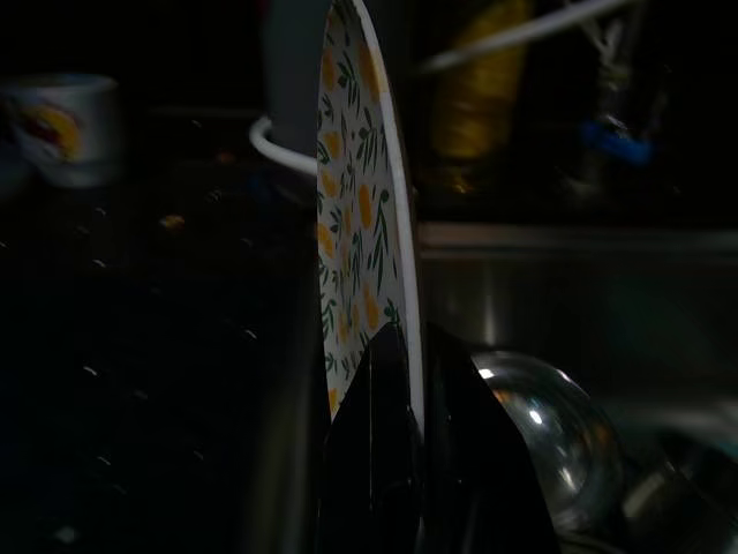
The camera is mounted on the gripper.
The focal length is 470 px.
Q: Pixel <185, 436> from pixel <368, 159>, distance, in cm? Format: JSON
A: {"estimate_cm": 12.7}
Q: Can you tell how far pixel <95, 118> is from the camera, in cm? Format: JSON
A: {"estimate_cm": 37.7}
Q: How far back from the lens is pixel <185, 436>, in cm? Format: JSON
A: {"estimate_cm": 18.1}
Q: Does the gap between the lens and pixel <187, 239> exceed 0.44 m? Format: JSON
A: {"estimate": false}
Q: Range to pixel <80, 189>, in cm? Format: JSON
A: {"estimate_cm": 38.2}
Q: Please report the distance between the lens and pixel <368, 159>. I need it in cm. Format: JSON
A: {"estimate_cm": 14.5}
